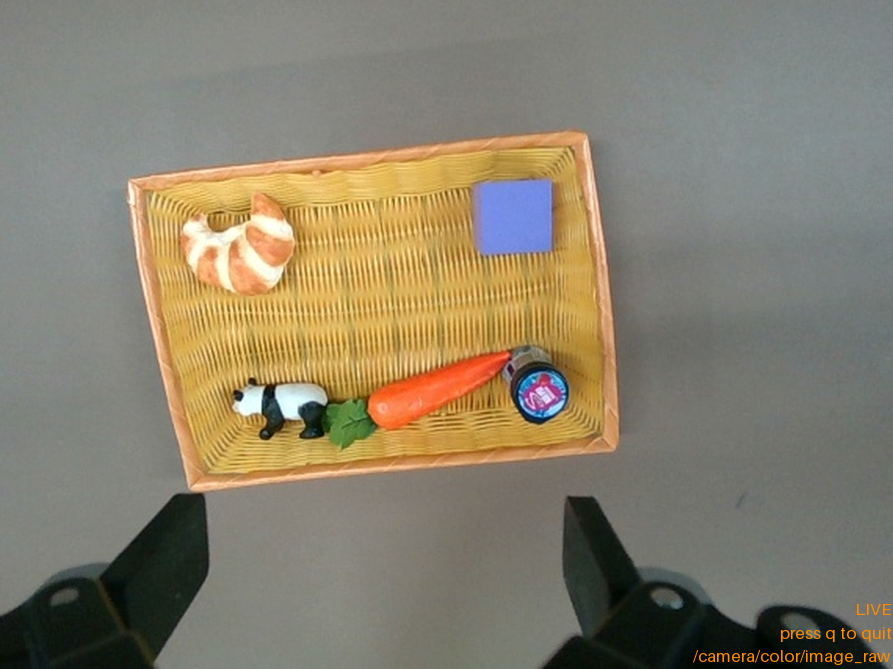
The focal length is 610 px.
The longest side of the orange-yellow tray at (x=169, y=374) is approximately 39.6 cm.
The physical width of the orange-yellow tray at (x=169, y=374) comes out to 27.8 cm.
